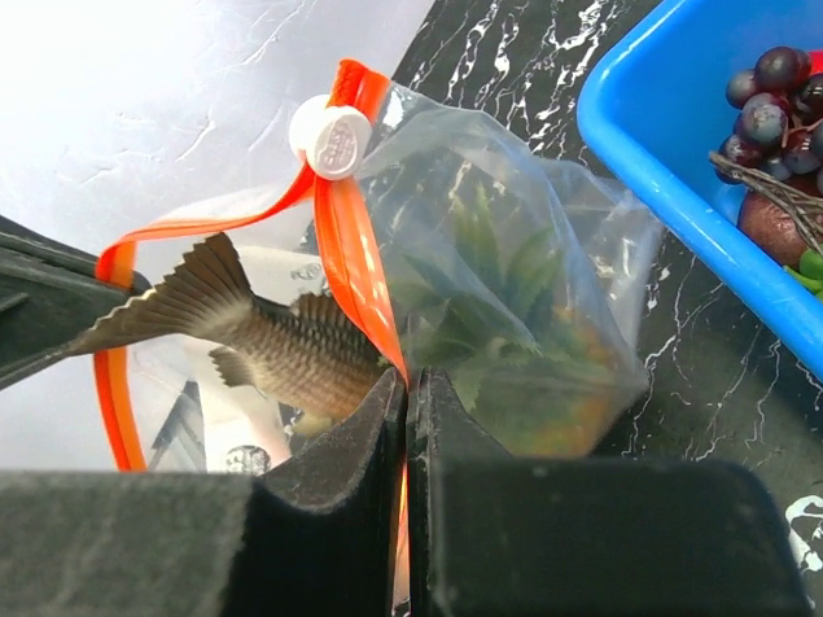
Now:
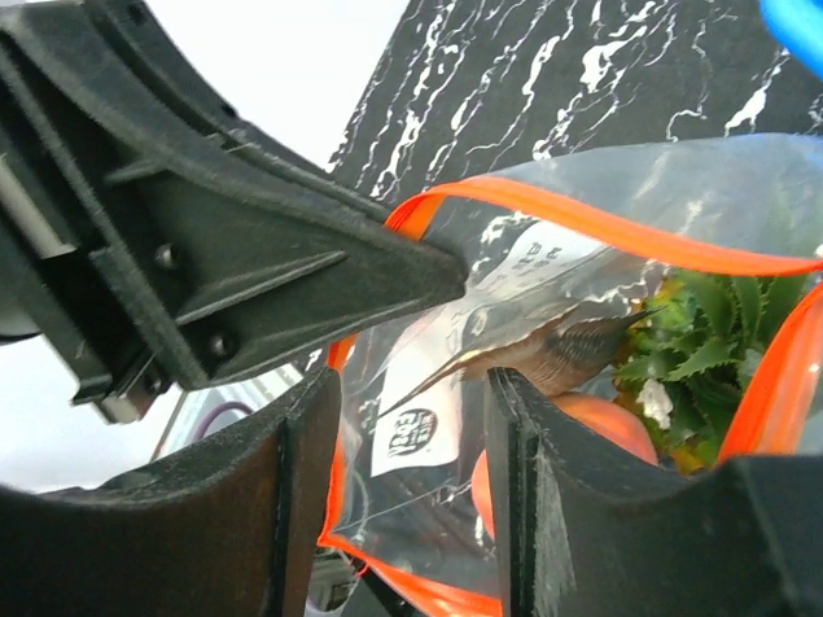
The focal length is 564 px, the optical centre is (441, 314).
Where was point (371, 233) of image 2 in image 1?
moved
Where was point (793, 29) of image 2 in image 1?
[595, 139]
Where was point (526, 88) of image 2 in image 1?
[451, 194]
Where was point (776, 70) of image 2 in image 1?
hidden
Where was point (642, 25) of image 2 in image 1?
[540, 141]
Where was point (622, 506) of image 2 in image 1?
on the gripper
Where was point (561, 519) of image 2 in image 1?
on the gripper
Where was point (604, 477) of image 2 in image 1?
on the gripper
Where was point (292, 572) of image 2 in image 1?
on the gripper
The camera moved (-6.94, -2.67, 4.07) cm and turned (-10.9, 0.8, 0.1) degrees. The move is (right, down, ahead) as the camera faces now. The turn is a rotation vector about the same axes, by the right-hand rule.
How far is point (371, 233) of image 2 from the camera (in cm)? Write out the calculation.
In image 1: it moved, so can't triangulate
Estimated depth ~ 15.1 cm
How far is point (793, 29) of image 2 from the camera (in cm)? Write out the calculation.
In image 1: (595, 139)
Lens distortion: small
With the camera's turn undone = (595, 139) rotated by (10.9, -0.8, -0.1) degrees = (599, 13)
Disparity in x = 599 - 793 = -194 px
Pixels from centre = 599 - 441 = 158 px
Depth = (focal length * move right - pixels from centre * move ahead) / disparity = (564 * (-6.94) - 158 * 4.07) / (-194) = (-3914.16 - 643.06) / (-194) = -4557.22 / (-194) = 23.5 cm
